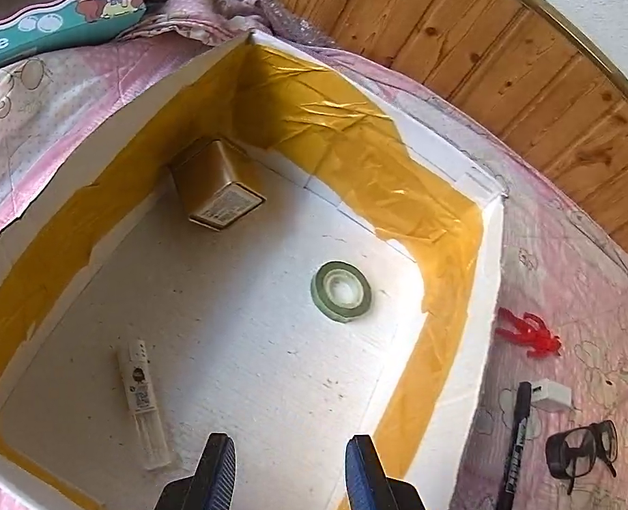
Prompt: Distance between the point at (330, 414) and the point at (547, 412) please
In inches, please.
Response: 10.0 inches

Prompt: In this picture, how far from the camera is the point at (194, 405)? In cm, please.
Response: 24.6 centimeters

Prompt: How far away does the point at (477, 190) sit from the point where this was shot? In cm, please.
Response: 30.4 centimeters

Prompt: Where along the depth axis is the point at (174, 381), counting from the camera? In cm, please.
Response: 25.0 centimeters

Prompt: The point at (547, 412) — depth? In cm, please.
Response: 36.7 centimeters

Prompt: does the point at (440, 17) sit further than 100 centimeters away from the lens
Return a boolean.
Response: false

